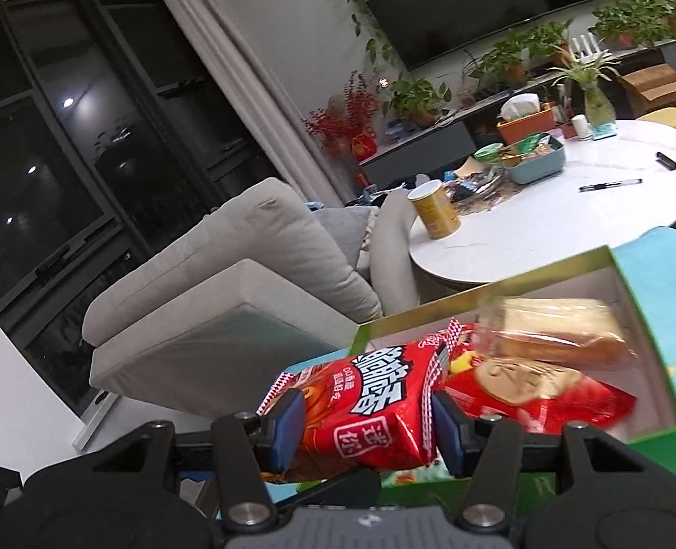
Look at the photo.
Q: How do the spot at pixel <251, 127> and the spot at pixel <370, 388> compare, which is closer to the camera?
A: spot at pixel <370, 388>
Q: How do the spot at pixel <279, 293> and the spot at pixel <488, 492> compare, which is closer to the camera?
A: spot at pixel <488, 492>
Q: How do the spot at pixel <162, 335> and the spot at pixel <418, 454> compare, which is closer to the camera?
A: spot at pixel <418, 454>
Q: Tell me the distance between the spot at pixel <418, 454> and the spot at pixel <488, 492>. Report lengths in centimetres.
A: 5.7
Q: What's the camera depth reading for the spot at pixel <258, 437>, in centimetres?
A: 9.5
